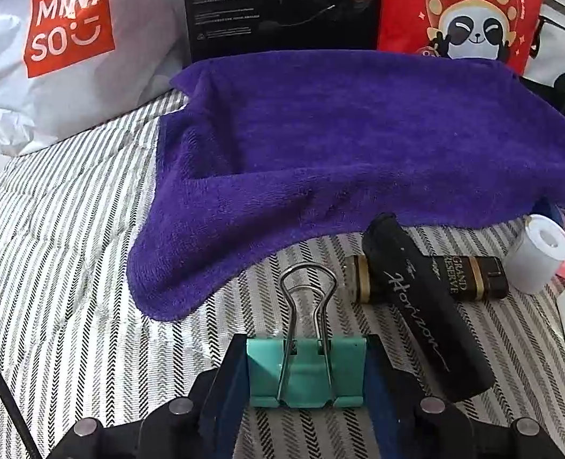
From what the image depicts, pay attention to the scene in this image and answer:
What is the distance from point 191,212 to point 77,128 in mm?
237

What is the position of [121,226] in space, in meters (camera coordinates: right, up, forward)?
(-0.097, 0.004, 0.180)

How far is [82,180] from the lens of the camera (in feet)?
0.718

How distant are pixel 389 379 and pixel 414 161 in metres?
0.159

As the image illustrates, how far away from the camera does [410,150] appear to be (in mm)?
212

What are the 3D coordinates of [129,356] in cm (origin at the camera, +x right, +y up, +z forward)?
(-6.7, -5.3, 12.3)

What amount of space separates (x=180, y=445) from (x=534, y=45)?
0.547m

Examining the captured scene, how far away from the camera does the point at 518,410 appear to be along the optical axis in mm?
93

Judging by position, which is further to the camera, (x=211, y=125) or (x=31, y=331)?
(x=211, y=125)

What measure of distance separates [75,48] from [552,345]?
1.237 ft

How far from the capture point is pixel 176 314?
0.134 m

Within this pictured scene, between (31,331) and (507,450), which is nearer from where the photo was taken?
(507,450)

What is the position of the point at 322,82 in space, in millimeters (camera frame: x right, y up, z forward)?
(36, 139, 287)

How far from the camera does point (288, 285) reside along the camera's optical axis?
14.5 centimetres

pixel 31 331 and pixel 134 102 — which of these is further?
pixel 134 102

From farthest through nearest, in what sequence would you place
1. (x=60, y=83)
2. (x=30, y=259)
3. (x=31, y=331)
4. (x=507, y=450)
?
(x=60, y=83) → (x=30, y=259) → (x=31, y=331) → (x=507, y=450)

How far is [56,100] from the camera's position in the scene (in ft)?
0.765

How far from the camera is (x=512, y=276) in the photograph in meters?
0.135

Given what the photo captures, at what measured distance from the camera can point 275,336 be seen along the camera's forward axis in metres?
0.128

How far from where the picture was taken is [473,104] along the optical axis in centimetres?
27.8

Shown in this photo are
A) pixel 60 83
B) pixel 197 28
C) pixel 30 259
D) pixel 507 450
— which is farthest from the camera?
pixel 197 28

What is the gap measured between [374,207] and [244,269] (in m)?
0.068

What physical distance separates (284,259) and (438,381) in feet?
0.290
